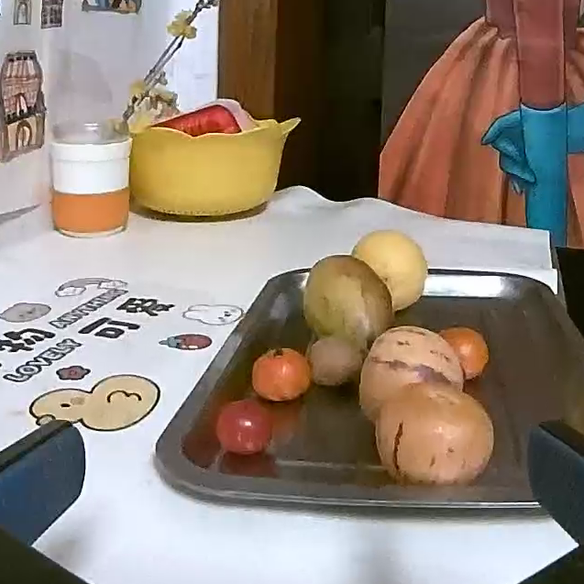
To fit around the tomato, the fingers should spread 1.0 inches.
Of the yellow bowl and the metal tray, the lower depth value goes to the metal tray.
